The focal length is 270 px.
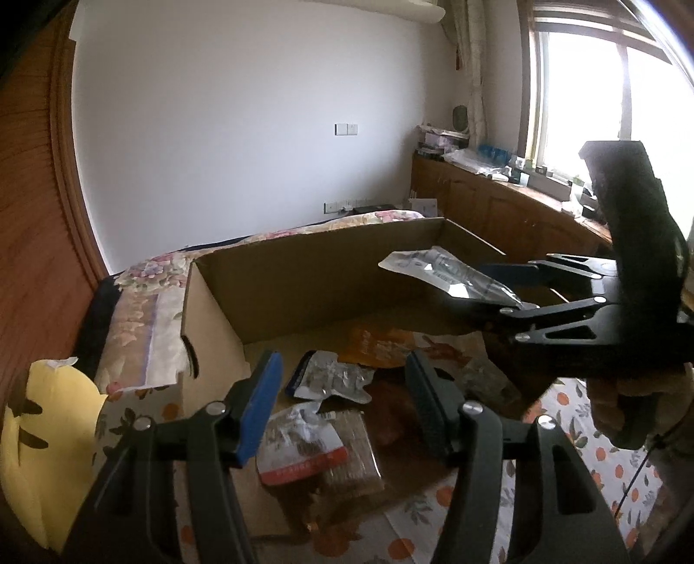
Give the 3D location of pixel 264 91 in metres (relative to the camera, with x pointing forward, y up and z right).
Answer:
(1.312, 1.258, -0.510)

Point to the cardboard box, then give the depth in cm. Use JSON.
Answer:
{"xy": [304, 278], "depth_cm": 28.8}

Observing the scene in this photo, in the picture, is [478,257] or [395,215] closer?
[478,257]

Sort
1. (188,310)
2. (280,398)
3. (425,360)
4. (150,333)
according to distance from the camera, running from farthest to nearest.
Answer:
(150,333)
(280,398)
(188,310)
(425,360)

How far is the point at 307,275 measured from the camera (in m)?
0.287

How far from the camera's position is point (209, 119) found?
127.7 centimetres

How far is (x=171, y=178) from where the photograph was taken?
1.383 m

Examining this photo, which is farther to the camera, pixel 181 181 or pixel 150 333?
pixel 181 181

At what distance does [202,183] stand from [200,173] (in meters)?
0.071

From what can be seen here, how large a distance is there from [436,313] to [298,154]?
5.493 ft

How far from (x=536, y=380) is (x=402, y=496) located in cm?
17.3

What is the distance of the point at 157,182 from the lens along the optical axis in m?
1.350

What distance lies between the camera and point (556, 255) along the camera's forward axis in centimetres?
17.4

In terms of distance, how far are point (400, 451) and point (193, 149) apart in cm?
185.1

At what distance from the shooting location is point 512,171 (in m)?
1.371

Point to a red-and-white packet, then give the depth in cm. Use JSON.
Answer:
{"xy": [299, 447], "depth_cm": 17.1}

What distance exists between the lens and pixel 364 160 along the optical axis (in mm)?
1855

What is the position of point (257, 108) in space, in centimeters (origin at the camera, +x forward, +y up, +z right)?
(136.7, 115.4, -55.7)

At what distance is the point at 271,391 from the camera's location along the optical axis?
9.9cm
